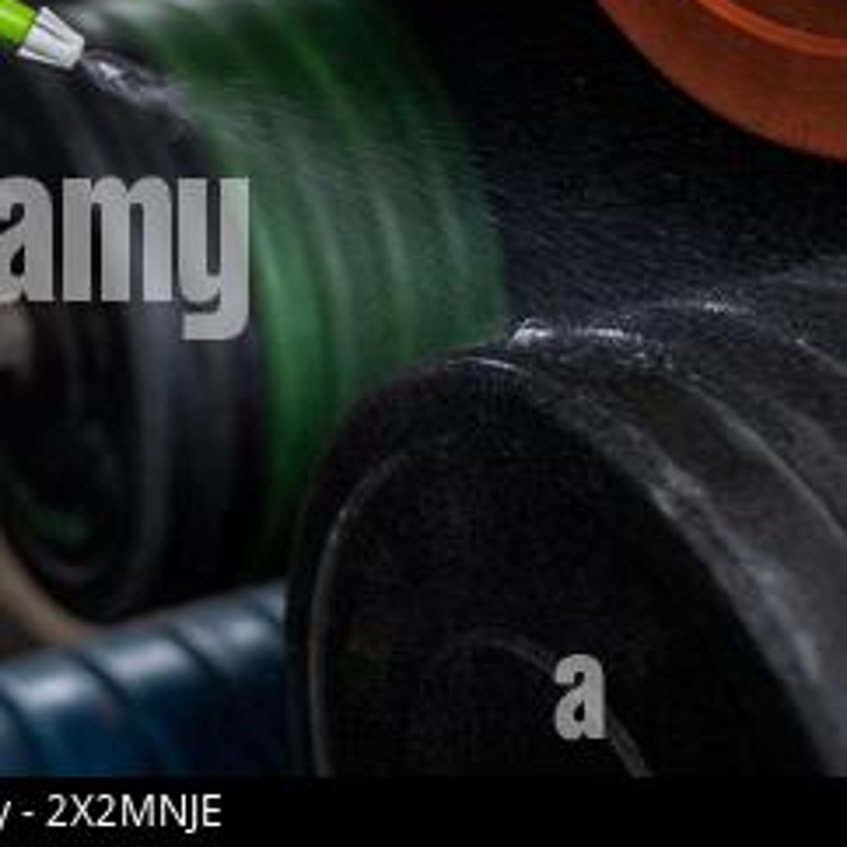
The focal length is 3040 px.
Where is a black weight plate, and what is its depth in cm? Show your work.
Position in the image: (194, 358)
Edge pixels: (103, 15), (222, 582)
Size in pixels = sqrt((222 - 103)**2 + (582 - 15)**2) = 579 px
True size ~ 40.4 cm
Distance from the camera = focal length * true size / size in pixels = 3040 * 40.4 / 579 = 212.1 cm
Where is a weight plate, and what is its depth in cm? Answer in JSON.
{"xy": [75, 379], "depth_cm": 221.0}
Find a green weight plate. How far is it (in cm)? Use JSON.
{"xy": [341, 211], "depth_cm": 212.9}
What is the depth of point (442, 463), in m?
1.338
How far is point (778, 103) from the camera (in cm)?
132.7
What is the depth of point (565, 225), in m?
1.546
